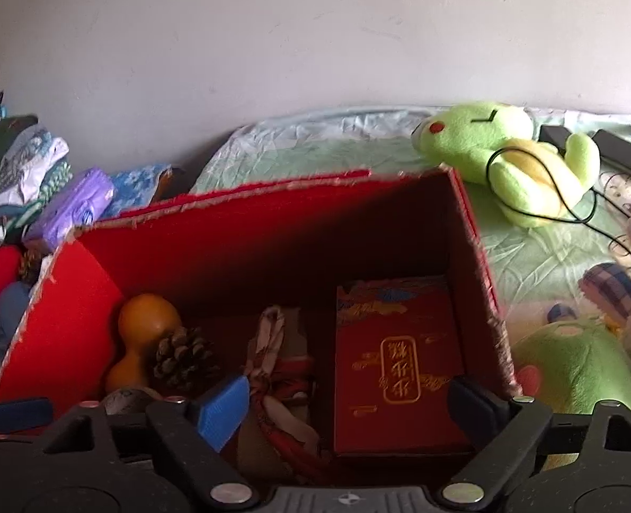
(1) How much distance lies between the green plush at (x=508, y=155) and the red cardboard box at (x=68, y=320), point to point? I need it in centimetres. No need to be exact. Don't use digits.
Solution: Forty centimetres.
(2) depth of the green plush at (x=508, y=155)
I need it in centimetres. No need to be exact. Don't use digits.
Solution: Thirty-two centimetres.
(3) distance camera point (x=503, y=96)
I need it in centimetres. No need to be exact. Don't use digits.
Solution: Fifty-two centimetres.
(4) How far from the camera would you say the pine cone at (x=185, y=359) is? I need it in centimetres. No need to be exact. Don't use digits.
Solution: Twenty-eight centimetres.
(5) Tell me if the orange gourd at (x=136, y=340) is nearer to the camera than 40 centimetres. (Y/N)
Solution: Y.
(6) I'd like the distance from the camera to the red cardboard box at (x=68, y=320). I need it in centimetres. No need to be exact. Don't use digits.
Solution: Twenty-seven centimetres.
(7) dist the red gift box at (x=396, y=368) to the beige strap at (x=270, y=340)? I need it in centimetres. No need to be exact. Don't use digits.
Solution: Eight centimetres.
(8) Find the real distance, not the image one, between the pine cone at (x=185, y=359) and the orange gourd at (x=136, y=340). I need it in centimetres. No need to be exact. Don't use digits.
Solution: Six centimetres.
